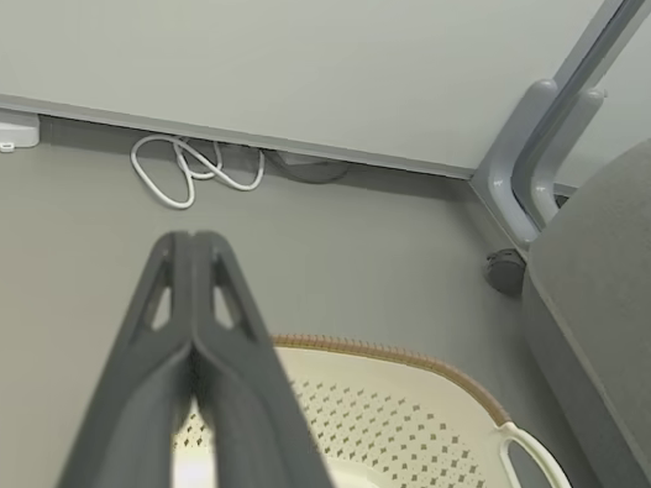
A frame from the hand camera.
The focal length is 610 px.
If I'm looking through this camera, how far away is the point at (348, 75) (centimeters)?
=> I'd say 80.6 centimeters.
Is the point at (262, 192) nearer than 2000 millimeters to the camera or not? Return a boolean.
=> true
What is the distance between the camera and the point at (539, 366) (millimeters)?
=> Its depth is about 825 millimeters.
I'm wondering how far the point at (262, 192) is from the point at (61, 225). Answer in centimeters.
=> Approximately 30.3 centimeters.
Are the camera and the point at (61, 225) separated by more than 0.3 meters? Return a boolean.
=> true
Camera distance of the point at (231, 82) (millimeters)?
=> I'd estimate 770 millimeters.
